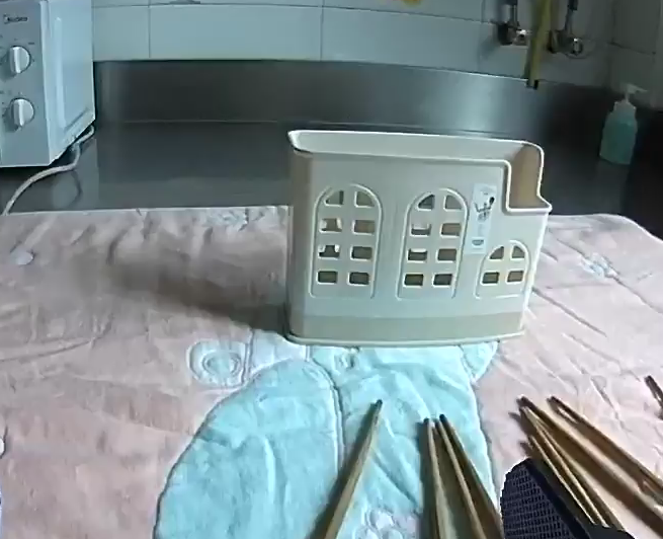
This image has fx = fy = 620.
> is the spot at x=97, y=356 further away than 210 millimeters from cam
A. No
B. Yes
B.
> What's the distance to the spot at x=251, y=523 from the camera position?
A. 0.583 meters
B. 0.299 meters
B.
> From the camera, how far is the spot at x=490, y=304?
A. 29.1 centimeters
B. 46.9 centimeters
B.
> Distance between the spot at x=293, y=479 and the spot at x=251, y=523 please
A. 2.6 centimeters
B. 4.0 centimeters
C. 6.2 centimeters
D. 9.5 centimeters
B.
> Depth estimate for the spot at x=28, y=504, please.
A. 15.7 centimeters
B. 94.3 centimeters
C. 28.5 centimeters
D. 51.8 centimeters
C.
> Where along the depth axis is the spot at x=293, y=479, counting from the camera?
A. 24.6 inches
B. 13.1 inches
B.
